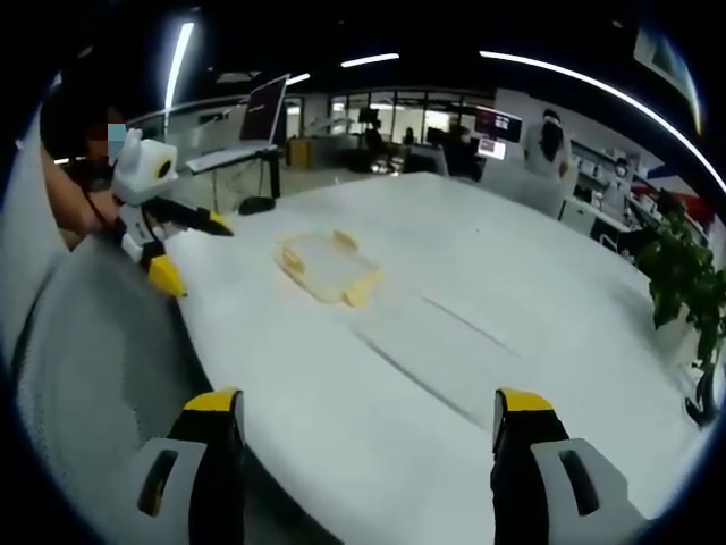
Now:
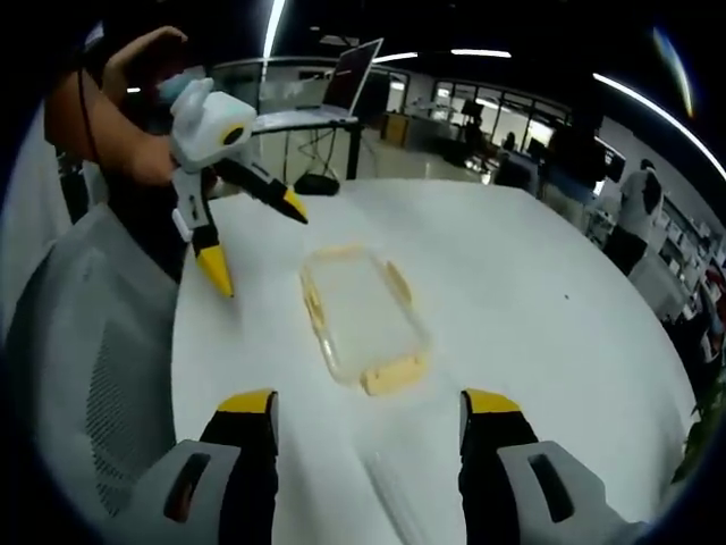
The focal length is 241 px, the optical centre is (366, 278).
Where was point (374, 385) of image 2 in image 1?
[353, 298]
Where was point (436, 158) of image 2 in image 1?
[342, 171]
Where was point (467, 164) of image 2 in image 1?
[373, 168]
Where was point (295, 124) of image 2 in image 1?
[227, 160]
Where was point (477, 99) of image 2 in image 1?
[371, 105]
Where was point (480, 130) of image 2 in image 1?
[379, 133]
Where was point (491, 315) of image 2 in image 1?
[417, 249]
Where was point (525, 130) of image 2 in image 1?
[422, 121]
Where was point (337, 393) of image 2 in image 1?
[329, 310]
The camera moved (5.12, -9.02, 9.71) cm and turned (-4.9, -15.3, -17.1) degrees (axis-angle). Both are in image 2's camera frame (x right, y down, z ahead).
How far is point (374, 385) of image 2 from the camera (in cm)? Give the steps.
In image 1: (353, 298)
Lens distortion: too large to triangulate
Estimated depth ≈ 19.8 cm
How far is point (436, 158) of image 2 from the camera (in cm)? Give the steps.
In image 1: (342, 171)
Lens distortion: too large to triangulate
Estimated depth ≈ 400.2 cm
